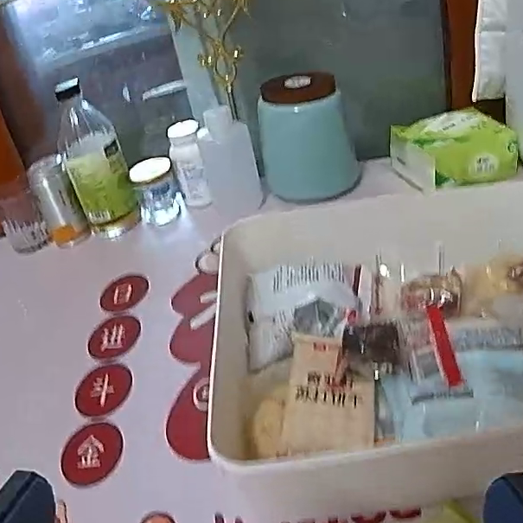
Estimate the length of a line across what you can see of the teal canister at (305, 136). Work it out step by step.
Real size ~ 10.0 cm
Opposite edges: (260, 142), (347, 132)
Apparent size = sqrt((347 - 260)**2 + (142 - 132)**2) = 88 px
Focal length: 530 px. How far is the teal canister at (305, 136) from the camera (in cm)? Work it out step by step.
Distance from the camera = focal length * real size / apparent size = 530 * 10.0 / 88 = 60.2 cm
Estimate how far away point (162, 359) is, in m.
0.47
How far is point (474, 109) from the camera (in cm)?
58.7
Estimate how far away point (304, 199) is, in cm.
61.1
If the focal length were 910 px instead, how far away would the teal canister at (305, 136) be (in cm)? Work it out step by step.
Distance from the camera = focal length * real size / apparent size = 910 * 10.0 / 88 = 103.4 cm
